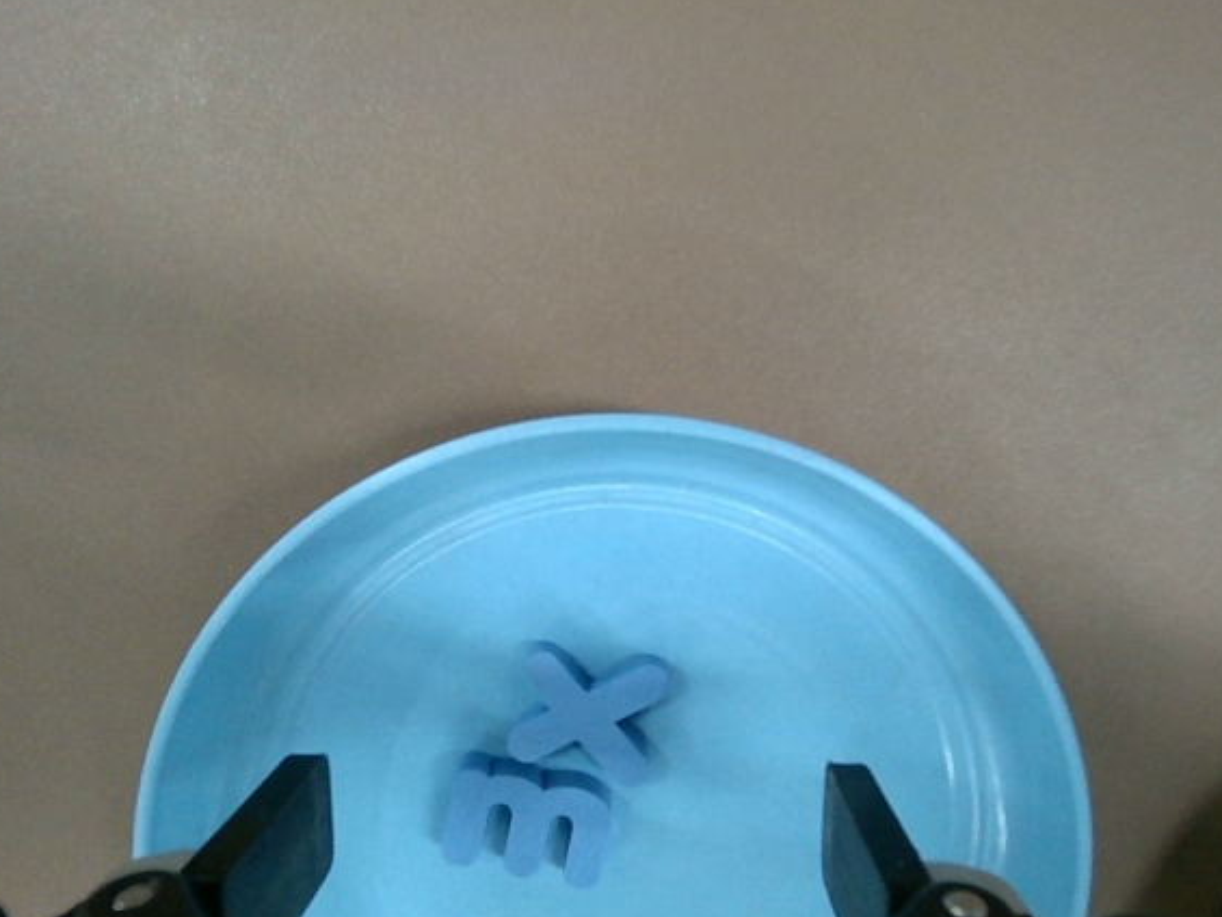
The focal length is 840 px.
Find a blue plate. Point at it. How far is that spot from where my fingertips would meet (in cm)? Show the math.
Where the fingertips would meet: pixel (579, 801), depth ≈ 16.4 cm
Blue plate: pixel (842, 606), depth ≈ 18.4 cm
Forward = object depth − fingertip depth = 18.4 − 16.4 = 2.0 cm
Right of the fingertips ≈ 5.7 cm
Down from the fingertips ≈ -3.5 cm
Straight-line distance = √(forward² + right² + down²) = √(2.0² + 5.7² + (-3.5)²) = 7.0 cm
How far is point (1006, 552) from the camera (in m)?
0.191
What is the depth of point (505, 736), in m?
0.188
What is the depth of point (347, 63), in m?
0.172
